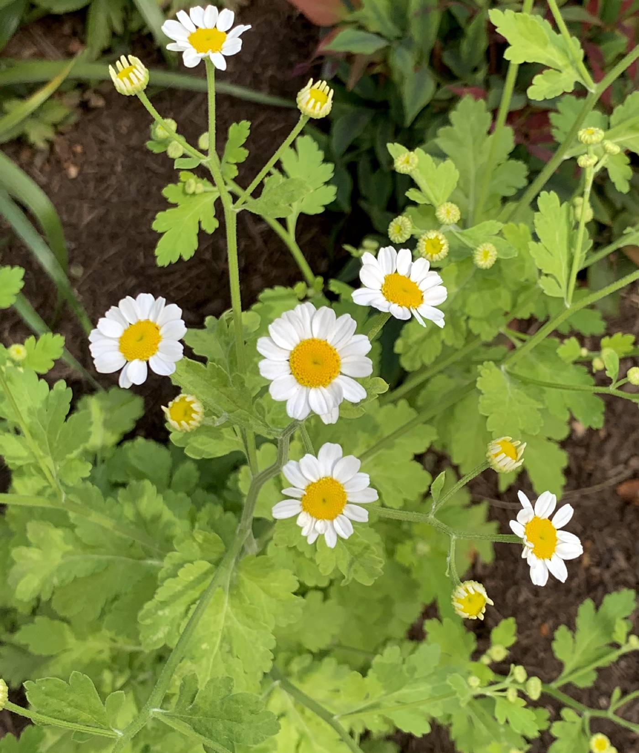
How wide do my fingers need to spread to hold the feverfew flower at 314,360, in m?
=> 0.020
Depth of the feverfew flower at 314,360 from the viewer, in m?
=> 0.140
Say the depth of the yellow disc floret at 314,363. (in m)
=> 0.140
